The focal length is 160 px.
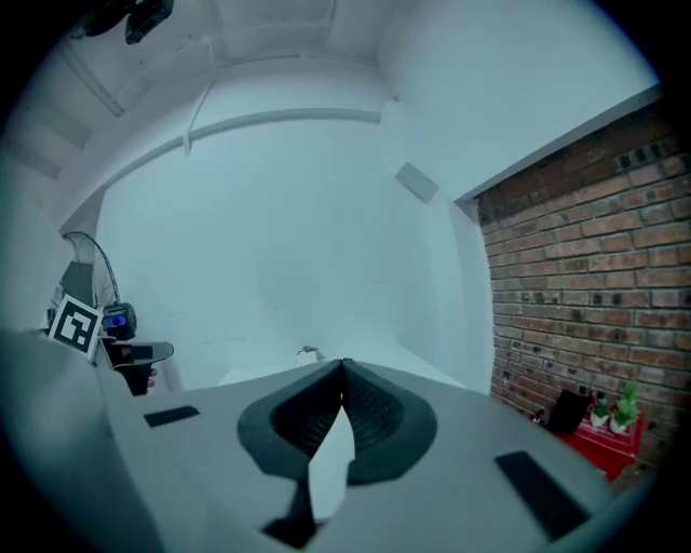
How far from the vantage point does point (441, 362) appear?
77.5 centimetres

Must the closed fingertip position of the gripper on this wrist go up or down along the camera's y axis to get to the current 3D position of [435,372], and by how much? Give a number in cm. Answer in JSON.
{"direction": "down", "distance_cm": 24.4}

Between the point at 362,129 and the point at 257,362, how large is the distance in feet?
4.523

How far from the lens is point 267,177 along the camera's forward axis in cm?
67.2

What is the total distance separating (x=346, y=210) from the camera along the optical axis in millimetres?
730

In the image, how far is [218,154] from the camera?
0.625 m

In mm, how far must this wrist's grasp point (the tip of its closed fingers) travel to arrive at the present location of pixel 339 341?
624

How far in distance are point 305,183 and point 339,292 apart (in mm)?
544

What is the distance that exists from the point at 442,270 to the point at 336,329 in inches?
23.51

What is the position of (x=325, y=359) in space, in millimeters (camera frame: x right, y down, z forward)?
(-82, 351, 667)

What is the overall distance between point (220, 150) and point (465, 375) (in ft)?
5.738

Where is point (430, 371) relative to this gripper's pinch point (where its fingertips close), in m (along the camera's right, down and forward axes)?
(0.286, 0.246, 0.345)

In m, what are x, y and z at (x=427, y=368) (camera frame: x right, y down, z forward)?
(0.275, 0.299, 0.468)

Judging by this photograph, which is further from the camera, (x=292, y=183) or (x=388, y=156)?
(x=388, y=156)

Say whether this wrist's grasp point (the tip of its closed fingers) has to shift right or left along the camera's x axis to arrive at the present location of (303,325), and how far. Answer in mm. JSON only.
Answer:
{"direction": "left", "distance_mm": 165}

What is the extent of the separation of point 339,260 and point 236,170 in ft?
2.320

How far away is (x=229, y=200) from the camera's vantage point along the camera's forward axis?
2.083ft

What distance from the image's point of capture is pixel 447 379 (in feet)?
1.259

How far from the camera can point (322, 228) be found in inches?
27.78

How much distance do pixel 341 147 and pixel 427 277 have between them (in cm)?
83.7

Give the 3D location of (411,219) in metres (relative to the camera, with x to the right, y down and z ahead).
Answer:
(0.355, -0.311, 0.790)

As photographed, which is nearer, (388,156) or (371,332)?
(371,332)

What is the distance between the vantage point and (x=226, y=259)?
623 millimetres

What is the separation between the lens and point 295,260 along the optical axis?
0.678m
